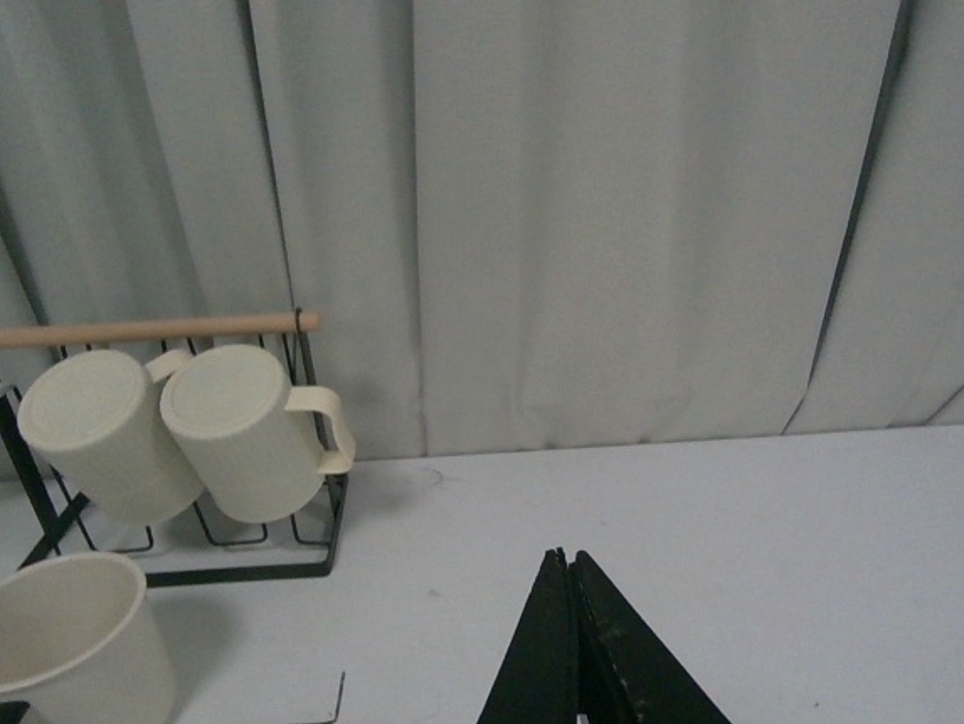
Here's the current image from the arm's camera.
The span of the cup at (x=233, y=411) from edge to edge is 8.6 cm.
The depth of the cup at (x=233, y=411) is 38.7 cm.
